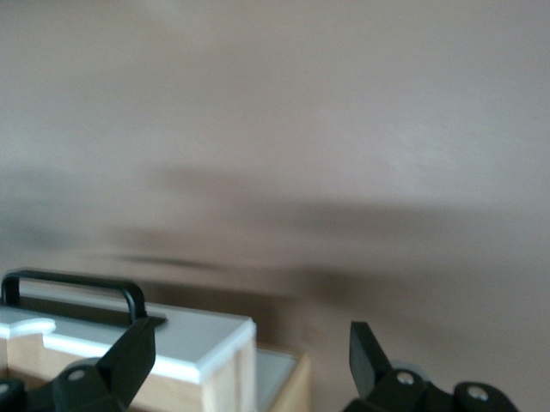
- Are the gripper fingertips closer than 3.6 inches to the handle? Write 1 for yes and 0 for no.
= 0
